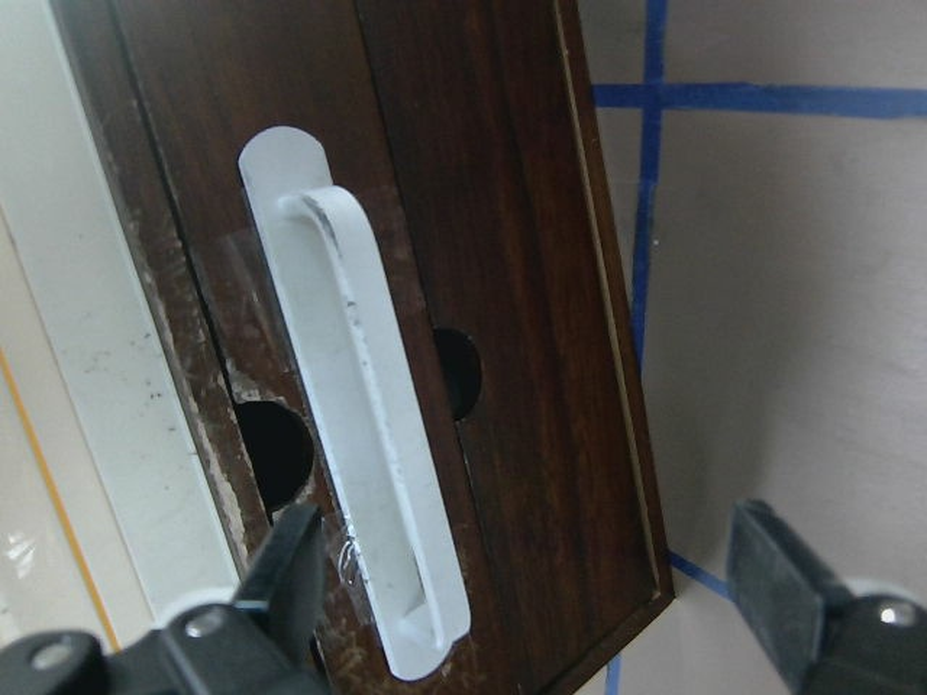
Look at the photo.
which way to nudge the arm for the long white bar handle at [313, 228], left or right left
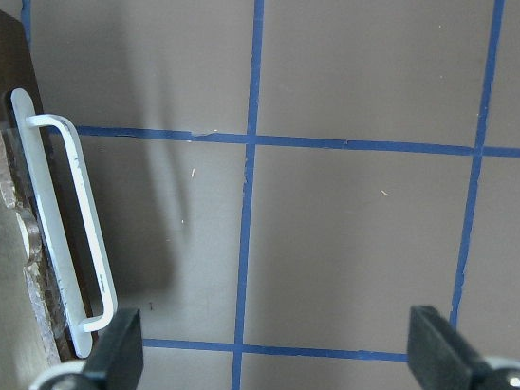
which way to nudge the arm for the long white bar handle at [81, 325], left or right left
